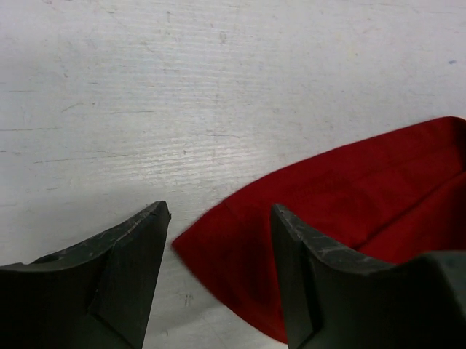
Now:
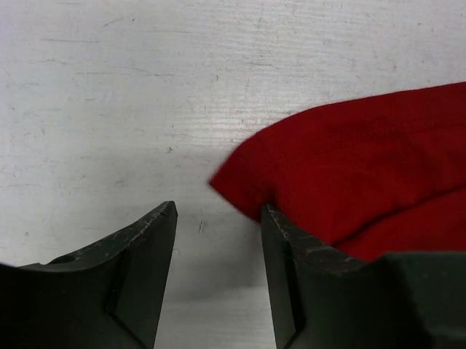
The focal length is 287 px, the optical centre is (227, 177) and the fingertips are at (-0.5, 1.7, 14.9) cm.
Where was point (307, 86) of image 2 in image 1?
[266, 151]
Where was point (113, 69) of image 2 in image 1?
[77, 154]
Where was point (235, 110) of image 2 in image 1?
[205, 180]
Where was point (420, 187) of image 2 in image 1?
[368, 225]
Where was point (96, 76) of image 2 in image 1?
[57, 163]
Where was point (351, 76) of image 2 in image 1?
[300, 138]
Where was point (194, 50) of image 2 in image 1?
[159, 128]
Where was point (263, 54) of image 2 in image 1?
[224, 125]
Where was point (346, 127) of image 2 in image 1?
[304, 183]
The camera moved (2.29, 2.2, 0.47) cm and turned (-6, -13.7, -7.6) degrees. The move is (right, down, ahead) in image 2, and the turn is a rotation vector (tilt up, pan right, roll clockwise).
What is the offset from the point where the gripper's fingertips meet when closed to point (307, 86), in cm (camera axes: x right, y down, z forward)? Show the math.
Match in image 1: (266, 151)
Lens distortion: small
Corrected for the turn = (266, 151) rotated by (6, 13.7, 7.6) degrees = (346, 128)
Parallax in y = 128 - 86 = 42 px
Pixels from centre = 128 - 177 = -49 px
Depth = (focal length * move down - pixels from centre * move ahead) / parallax = (287 * 2.2 - (-49) * 0.47) / 42 = (631.4 - (-23.03)) / 42 = 654.43 / 42 = 15.6 cm
Right of the camera = (x - centre x) * depth / focal length = (307 - 227) * 15.6 / 287 = 4.3 cm
Down from the camera = (y - centre y) * depth / focal length = (86 - 177) * 15.6 / 287 = -4.9 cm
Offset = (right, down, depth) - fingertips = (4.3, -4.9, 15.6) - (-0.5, 1.7, 14.9) = (4.8, -6.6, 0.7) cm
Between the fingers? no
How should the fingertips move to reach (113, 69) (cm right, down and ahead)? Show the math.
Match in image 1: (77, 154)
Lens distortion: small
Corrected for the turn = (77, 154) rotated by (6, 13.7, 7.6) degrees = (160, 113)
Parallax in x = 160 - 113 = 47 px
Pixels from centre = 160 - 227 = -67 px
Depth = (focal length * move right - pixels from centre * move ahead) / parallax = (287 * 2.29 - (-67) * 0.47) / 47 = (657.23 - (-31.49)) / 47 = 688.72 / 47 = 14.7 cm
Right of the camera = (x - centre x) * depth / focal length = (113 - 227) * 14.7 / 287 = -5.8 cm
Down from the camera = (y - centre y) * depth / focal length = (69 - 177) * 14.7 / 287 = -5.5 cm
Offset = (right, down, depth) - fingertips = (-5.8, -5.5, 14.7) - (-0.5, 1.7, 14.9) = (-5.3, -7.2, -0.2) cm
Between the fingers? no
